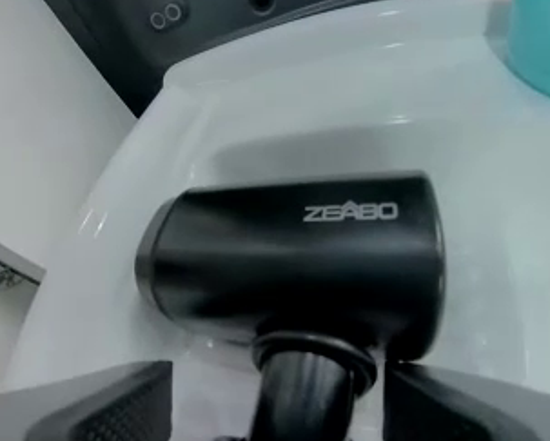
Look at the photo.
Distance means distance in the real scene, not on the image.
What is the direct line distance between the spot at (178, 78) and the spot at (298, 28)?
0.114 metres

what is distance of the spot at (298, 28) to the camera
0.190 metres

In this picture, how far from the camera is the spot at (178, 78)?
0.228 metres

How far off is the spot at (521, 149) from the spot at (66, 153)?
0.397 metres

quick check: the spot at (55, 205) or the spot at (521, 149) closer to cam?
the spot at (521, 149)

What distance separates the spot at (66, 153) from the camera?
0.266 metres

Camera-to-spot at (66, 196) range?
0.268 metres

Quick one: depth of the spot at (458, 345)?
0.094 metres

